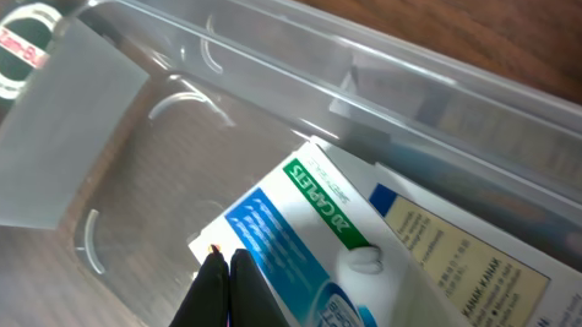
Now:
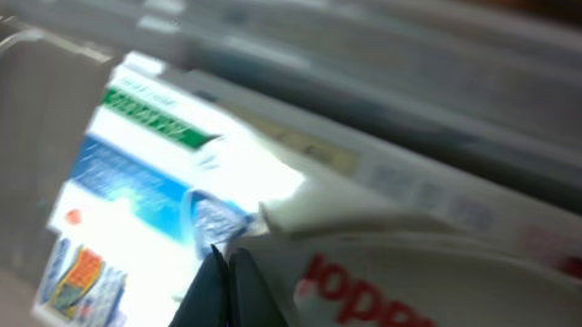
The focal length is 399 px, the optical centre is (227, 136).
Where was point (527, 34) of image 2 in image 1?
out of view
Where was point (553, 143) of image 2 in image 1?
out of view
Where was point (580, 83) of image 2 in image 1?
out of view
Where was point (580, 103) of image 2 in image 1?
out of view
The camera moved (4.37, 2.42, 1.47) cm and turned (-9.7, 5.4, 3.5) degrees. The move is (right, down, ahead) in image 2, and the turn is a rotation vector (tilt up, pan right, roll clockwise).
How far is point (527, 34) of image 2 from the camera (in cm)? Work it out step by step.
Match in image 1: out of view, so can't triangulate
Depth ≈ 12.9 cm
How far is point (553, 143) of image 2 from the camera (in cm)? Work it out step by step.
Match in image 1: out of view, so can't triangulate
Depth ≈ 12.6 cm
